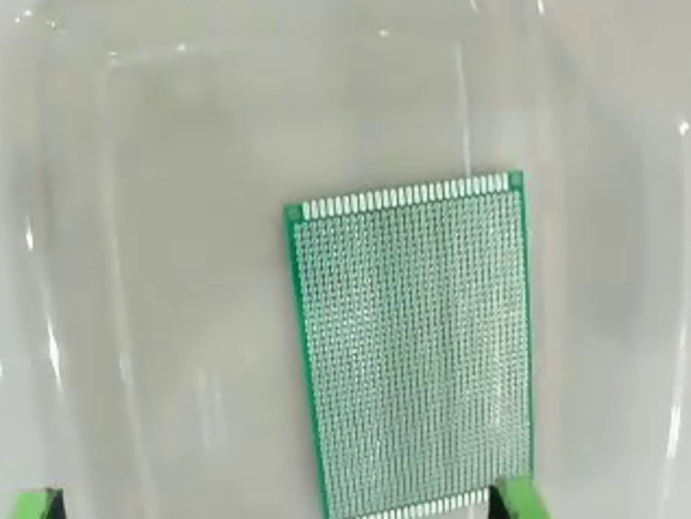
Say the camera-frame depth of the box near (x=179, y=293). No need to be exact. 0.24 meters
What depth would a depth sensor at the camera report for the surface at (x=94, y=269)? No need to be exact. 0.23 meters
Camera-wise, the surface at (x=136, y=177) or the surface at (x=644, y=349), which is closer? The surface at (x=136, y=177)
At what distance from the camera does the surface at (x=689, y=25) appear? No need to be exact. 0.18 meters
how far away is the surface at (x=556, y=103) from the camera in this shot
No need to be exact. 0.25 meters
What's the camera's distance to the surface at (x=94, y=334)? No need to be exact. 0.23 meters
